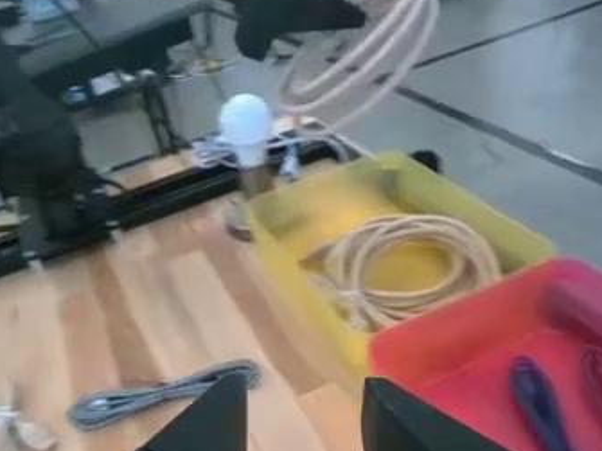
Query: Which way, and how far, should the hand shift sideways to be centered on the red tray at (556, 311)?
Result: Right: 231 mm
Query: Give the depth of the red tray relative to the camera.
Result: 468 mm
